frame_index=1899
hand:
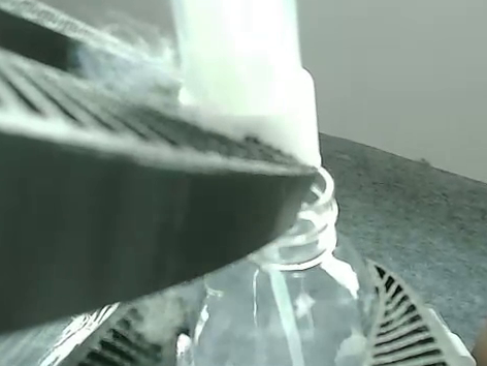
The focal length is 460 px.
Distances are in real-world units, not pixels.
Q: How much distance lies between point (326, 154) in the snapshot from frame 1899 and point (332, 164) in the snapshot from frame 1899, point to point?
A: 1.9 centimeters
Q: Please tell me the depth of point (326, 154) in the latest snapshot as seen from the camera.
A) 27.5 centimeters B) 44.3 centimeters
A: B) 44.3 centimeters
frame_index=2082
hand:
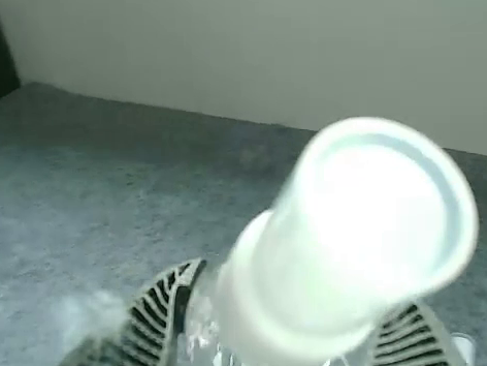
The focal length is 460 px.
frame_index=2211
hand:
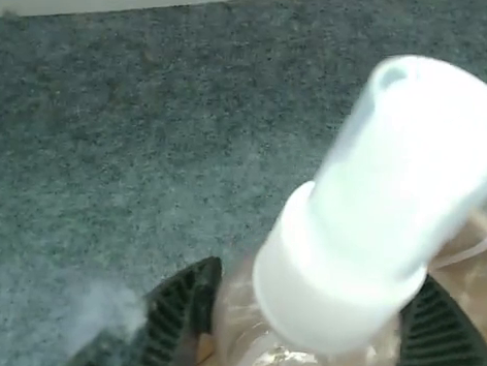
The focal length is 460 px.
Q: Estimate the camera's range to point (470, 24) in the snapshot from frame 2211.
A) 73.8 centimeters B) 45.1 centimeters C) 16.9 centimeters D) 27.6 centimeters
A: D) 27.6 centimeters
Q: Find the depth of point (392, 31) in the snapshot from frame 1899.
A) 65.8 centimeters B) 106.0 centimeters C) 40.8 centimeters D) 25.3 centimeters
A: C) 40.8 centimeters
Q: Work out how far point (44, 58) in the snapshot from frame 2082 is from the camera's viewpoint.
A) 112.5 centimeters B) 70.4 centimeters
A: B) 70.4 centimeters
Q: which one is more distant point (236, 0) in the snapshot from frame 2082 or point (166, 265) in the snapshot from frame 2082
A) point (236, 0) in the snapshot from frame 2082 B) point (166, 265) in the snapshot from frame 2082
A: A) point (236, 0) in the snapshot from frame 2082
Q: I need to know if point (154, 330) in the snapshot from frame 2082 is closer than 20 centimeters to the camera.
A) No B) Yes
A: B) Yes
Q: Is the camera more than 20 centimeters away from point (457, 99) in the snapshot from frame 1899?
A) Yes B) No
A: A) Yes
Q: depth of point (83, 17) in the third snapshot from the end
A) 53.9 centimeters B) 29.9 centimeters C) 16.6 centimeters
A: A) 53.9 centimeters
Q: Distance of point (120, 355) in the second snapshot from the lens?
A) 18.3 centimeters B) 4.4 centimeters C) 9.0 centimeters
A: C) 9.0 centimeters
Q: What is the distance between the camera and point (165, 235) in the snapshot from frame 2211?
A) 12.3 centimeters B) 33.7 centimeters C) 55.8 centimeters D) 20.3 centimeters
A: D) 20.3 centimeters
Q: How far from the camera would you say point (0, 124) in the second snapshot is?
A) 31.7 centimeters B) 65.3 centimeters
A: B) 65.3 centimeters
